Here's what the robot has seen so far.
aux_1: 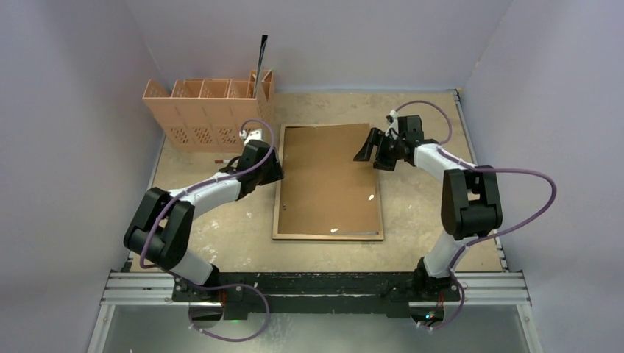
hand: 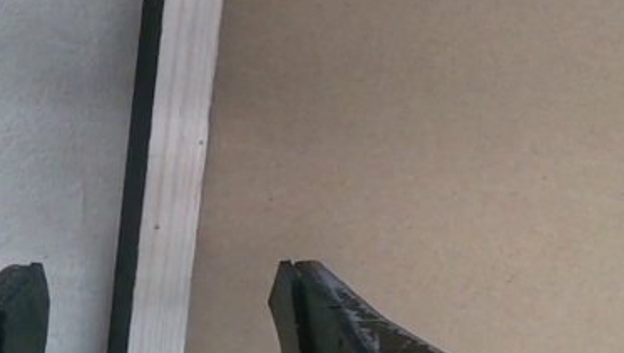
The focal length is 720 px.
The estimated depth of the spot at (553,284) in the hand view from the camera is 24.7 cm.
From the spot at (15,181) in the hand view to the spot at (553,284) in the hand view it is 17.1 cm.
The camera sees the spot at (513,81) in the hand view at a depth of 23.6 cm.
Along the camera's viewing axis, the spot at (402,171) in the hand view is 22.6 cm out.
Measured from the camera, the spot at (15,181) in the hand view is 17.3 cm away.
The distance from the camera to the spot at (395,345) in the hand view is 10.0 cm.
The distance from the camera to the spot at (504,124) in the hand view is 23.6 cm.
